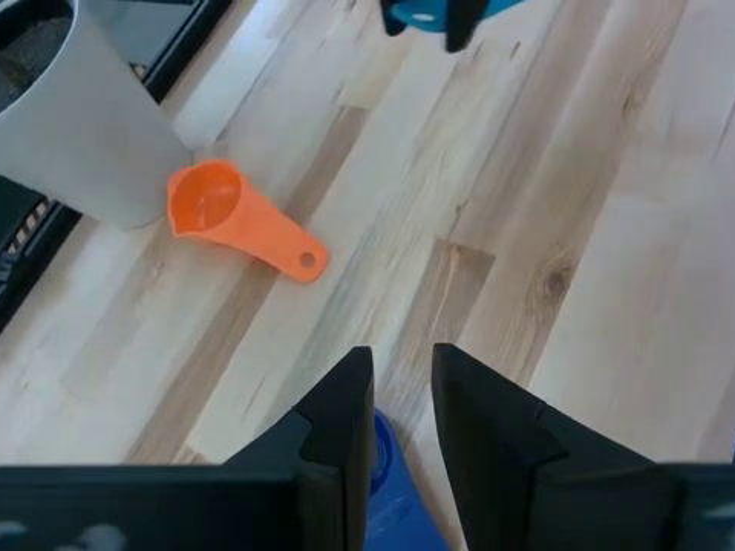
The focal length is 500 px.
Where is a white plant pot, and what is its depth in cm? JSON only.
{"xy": [83, 143], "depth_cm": 32.9}
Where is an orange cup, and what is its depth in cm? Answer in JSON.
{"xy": [219, 211], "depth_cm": 37.7}
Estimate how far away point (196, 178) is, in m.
0.371
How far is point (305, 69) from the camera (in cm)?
42.3
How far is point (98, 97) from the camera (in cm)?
32.3
